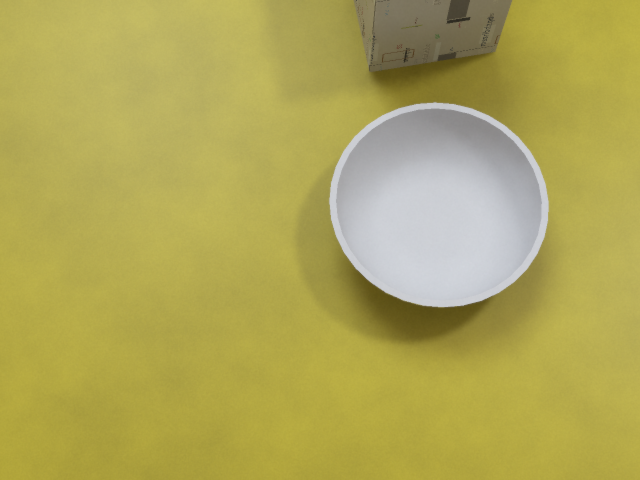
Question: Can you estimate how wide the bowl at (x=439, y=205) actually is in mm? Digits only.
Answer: 98

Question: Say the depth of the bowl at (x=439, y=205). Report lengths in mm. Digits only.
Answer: 471

